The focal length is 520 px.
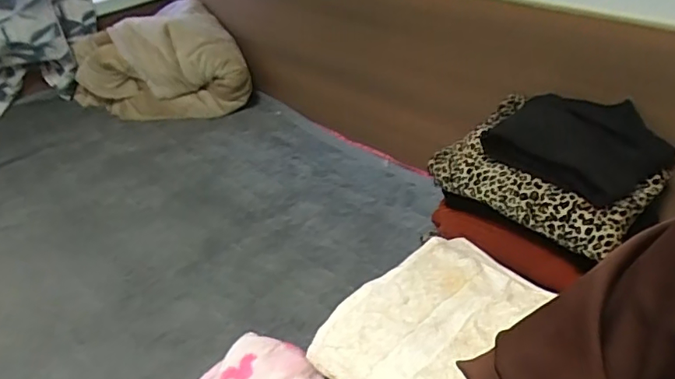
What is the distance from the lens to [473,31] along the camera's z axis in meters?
0.987

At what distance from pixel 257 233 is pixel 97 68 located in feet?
2.513

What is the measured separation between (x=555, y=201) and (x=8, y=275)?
1.019 m

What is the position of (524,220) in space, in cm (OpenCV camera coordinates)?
(28.3, 4.7, 78.8)

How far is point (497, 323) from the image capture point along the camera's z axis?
724mm

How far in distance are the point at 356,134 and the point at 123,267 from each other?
0.689 m

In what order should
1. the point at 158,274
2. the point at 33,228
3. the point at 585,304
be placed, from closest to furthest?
the point at 585,304, the point at 158,274, the point at 33,228

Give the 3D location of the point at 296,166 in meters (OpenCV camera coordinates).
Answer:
(-0.107, -0.060, 1.358)

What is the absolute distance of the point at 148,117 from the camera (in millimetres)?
1603

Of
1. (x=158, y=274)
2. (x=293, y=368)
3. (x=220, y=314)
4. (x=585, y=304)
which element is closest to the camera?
(x=585, y=304)

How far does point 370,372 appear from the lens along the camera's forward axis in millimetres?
666

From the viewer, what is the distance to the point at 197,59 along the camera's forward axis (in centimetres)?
146.0

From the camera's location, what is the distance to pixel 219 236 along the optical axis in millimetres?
1080

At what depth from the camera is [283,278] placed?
100.4 cm

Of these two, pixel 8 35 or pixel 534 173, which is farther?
pixel 8 35

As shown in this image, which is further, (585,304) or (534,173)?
(534,173)

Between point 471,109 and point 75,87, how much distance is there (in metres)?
1.171

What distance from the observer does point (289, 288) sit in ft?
3.181

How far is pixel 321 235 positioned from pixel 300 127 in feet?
1.825

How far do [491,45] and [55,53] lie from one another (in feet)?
3.802

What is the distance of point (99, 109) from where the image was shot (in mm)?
1616

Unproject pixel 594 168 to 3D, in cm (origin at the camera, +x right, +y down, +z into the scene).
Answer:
(36.9, -3.0, 74.5)
